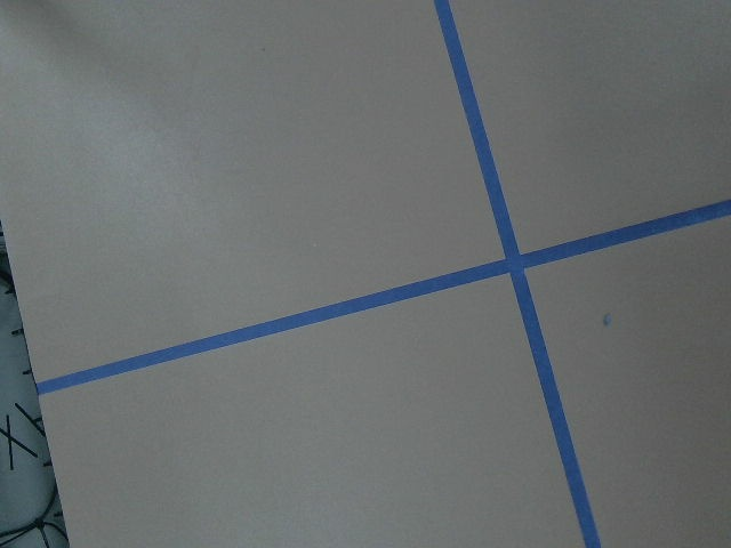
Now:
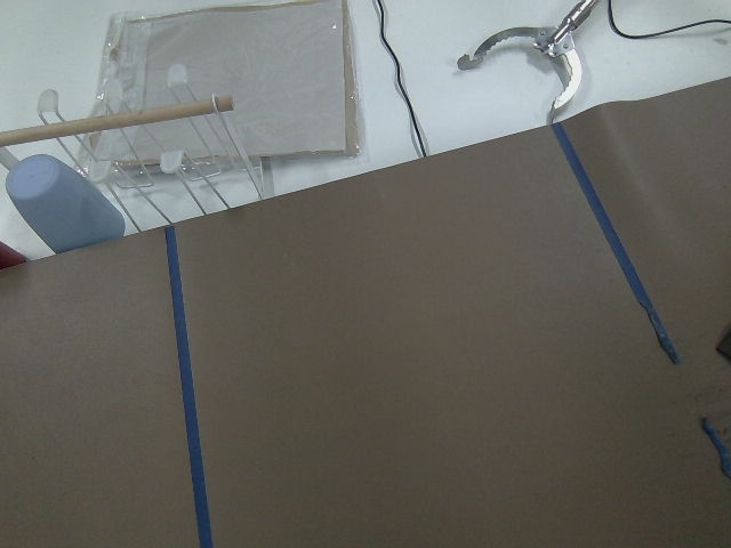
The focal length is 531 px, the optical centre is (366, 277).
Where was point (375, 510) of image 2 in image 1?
[667, 76]
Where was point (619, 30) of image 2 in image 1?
out of view
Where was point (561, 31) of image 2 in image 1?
out of view
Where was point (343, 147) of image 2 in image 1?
out of view
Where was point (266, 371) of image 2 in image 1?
out of view
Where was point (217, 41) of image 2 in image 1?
out of view
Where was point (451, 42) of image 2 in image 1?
out of view
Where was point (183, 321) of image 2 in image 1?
out of view
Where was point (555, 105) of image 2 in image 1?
out of view
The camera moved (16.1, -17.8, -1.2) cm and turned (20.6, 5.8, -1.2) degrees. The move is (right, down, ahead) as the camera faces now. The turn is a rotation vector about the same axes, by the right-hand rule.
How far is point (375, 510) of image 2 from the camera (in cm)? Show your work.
Match in image 1: (667, 76)
Lens distortion: small
With the camera's turn undone = (667, 76) rotated by (-20.6, -5.8, 1.2) degrees = (585, 285)
Shift in y = 285 - 510 = -225 px
Pixels from centre = 285 - 277 = 8 px
Depth = (focal length × move down - pixels from centre × move ahead) / shift = (531 × (-17.8) - 8 × (-1.2)) / (-225) = (-9451.8 - (-9.6)) / (-225) = -9442.2 / (-225) = 42.0 cm
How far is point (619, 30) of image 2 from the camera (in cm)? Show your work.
Match in image 1: out of view, so can't triangulate
Depth by eye ≈ 71.1 cm
